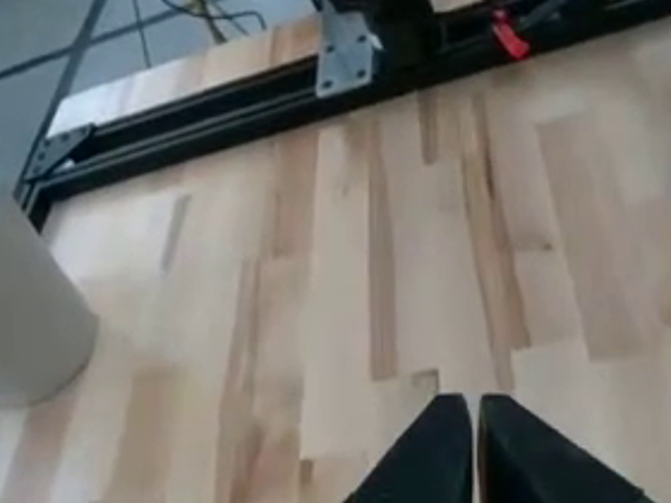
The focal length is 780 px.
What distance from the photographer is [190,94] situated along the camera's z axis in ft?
2.593

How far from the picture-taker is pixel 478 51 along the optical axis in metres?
0.642

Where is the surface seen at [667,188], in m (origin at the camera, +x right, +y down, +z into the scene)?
(0.216, -0.041, 0.488)

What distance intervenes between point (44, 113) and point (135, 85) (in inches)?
100.23

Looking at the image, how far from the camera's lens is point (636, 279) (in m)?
0.450

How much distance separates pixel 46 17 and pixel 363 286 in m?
3.767

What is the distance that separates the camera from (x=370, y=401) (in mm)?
467

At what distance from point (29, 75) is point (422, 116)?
3223mm

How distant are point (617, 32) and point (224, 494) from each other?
0.461 m

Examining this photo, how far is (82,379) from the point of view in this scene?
581 millimetres

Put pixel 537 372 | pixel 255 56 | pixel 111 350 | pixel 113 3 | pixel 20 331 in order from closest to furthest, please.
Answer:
pixel 537 372
pixel 20 331
pixel 111 350
pixel 255 56
pixel 113 3

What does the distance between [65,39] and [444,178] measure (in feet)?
11.119

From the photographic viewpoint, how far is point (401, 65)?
656mm

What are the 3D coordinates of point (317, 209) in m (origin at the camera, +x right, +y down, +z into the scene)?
(-0.012, -0.032, 0.609)

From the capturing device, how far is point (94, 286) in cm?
65.3

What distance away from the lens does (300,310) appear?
54.3 cm

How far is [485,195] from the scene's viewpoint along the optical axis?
0.549 metres

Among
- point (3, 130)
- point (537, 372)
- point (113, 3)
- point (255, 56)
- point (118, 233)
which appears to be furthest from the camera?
point (113, 3)

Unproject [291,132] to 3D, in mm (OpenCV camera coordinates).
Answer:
(-37, -103, 694)

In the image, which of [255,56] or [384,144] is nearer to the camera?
[384,144]

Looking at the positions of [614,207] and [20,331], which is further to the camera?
[20,331]

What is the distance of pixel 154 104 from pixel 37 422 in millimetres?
360

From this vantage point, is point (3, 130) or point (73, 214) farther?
point (3, 130)
